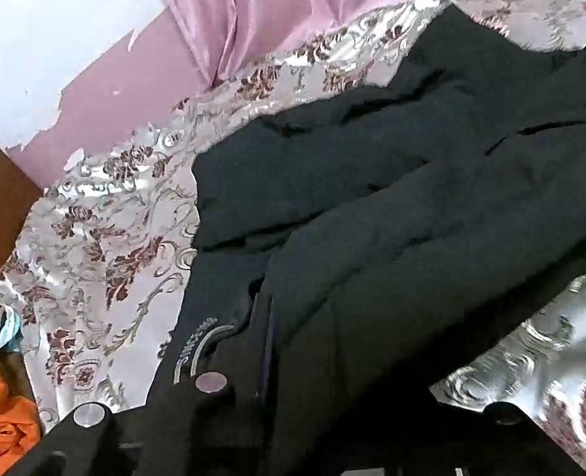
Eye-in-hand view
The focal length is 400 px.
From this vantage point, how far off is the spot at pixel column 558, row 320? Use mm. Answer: Approximately 256 millimeters.
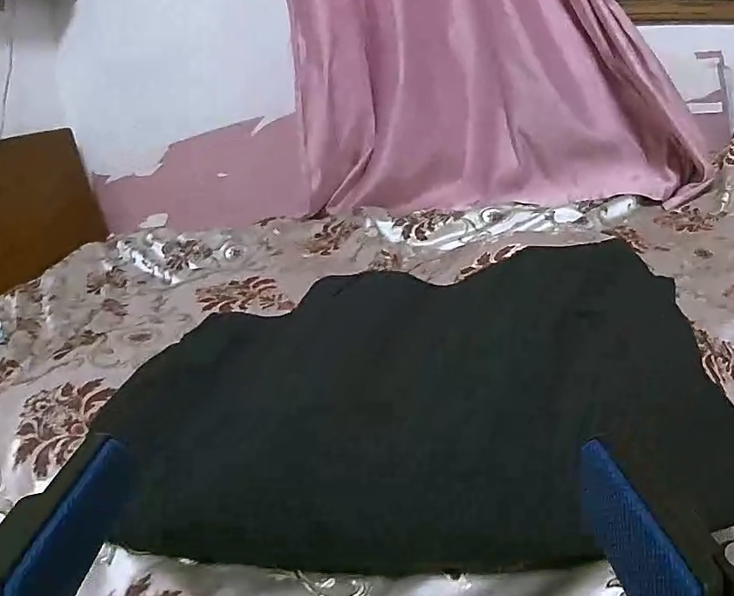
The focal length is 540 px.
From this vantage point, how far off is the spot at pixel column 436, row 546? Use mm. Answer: Approximately 293 millimeters.
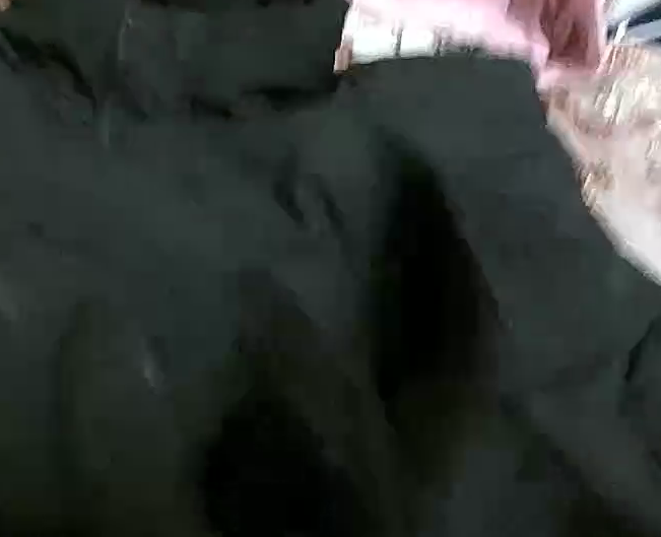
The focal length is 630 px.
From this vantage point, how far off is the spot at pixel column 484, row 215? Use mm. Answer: Approximately 314 millimeters.
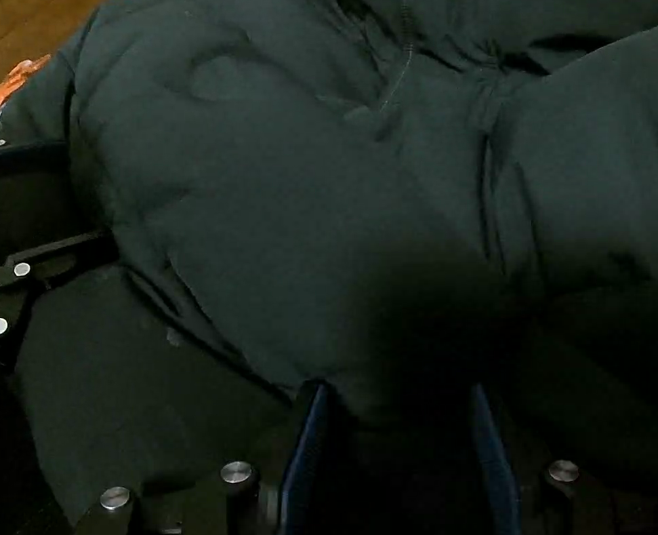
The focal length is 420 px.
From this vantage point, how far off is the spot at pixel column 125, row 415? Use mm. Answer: Approximately 105 millimeters.
